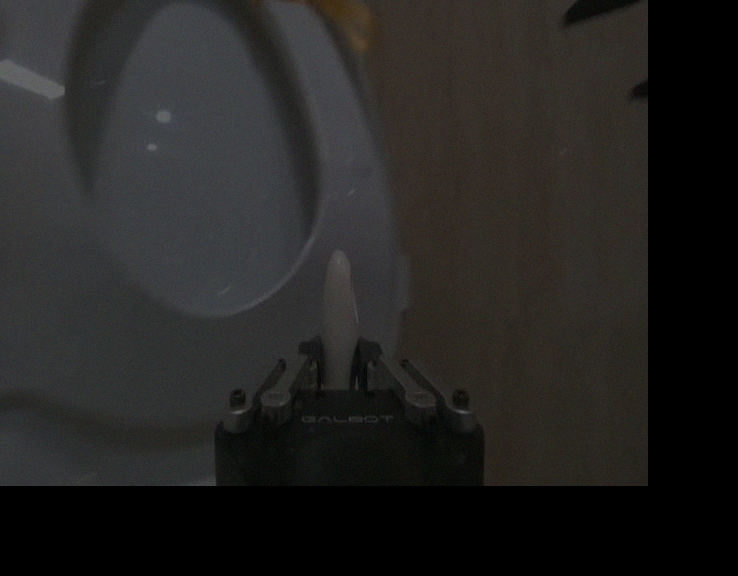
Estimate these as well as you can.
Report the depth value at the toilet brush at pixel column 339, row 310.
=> About 18.4 centimeters
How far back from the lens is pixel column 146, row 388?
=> About 23.5 centimeters
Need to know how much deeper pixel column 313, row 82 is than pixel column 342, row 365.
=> About 18.2 centimeters
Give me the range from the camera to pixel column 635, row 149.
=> About 45.0 centimeters
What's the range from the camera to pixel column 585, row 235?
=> About 48.6 centimeters
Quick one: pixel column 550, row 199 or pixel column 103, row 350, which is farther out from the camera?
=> Pixel column 550, row 199
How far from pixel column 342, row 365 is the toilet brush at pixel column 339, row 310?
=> About 2.2 centimeters
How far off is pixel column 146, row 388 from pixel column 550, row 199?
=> About 58.9 centimeters
